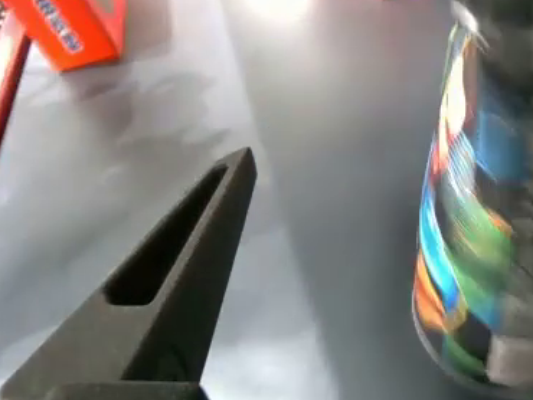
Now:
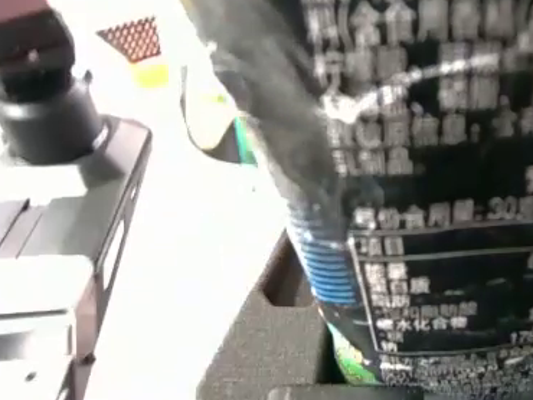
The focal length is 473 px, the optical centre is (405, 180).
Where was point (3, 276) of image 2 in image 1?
out of view
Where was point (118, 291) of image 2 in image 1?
out of view
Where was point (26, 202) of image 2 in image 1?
out of view
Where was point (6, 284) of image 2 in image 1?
out of view
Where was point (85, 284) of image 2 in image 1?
out of view
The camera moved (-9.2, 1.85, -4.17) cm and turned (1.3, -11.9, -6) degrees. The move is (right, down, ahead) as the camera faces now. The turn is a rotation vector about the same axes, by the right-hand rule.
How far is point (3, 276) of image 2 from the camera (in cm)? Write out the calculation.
Match in image 1: out of view, so can't triangulate
Depth ~ 38.1 cm
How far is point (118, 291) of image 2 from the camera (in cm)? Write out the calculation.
Match in image 1: out of view, so can't triangulate
Depth ~ 40.7 cm
